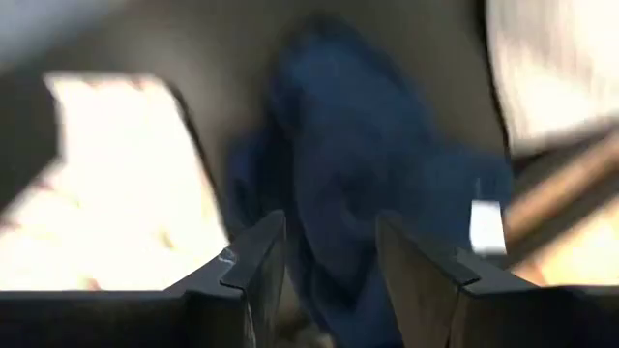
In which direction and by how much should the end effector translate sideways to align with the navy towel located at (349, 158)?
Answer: right by 16 mm
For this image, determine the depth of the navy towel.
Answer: 209 mm
